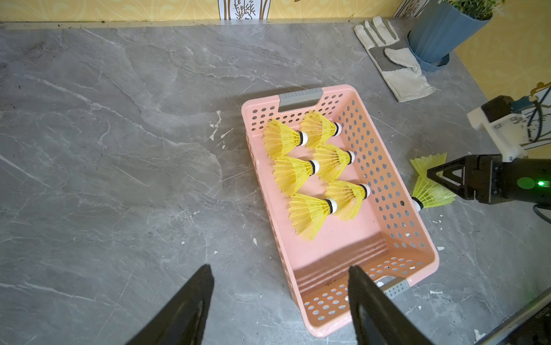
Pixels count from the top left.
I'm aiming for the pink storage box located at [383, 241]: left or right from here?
Right.
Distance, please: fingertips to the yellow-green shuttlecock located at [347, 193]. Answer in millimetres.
About 260 mm.
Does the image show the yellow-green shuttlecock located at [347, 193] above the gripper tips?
Yes.
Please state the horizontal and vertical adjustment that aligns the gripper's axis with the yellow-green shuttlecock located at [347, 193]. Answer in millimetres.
Right by 120 mm; down by 96 mm.
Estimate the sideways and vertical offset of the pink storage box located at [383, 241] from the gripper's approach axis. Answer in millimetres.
Right by 192 mm; down by 180 mm.
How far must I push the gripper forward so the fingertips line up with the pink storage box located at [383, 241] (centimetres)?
About 19.0 cm.
